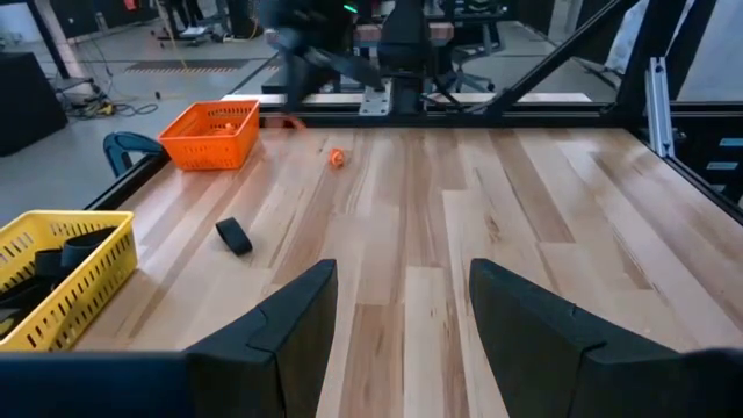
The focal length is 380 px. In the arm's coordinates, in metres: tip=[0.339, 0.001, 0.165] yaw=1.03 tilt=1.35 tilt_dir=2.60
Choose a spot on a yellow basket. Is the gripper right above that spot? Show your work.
Yellow basket: pixel (50, 330)
Spot straight below the gripper: below the picture
Gap right in the picture: about -0.257 m
Gap up in the picture: about 0.104 m
Picture right, in the arm's axes = (cos(yaw), sin(yaw)) = (cos(1.03), sin(1.03)) = (0.515, 0.857)
Picture up, in the arm's axes = (-sin(yaw), cos(yaw)) = (-0.857, 0.515)
Move = gap right * picture right + gap up * picture up = -0.257 * (0.515, 0.857) + 0.104 * (-0.857, 0.515) = (-0.221, -0.167) m
New position = tip + move = (0.339, 0.001) + (-0.221, -0.167) = (0.118, -0.166) m
Length of the move = sqrt((-0.221)^2 + (-0.167)^2) = 0.277 m
Lined up (within 0.02 m)? 0.277 >= 0.02, so no
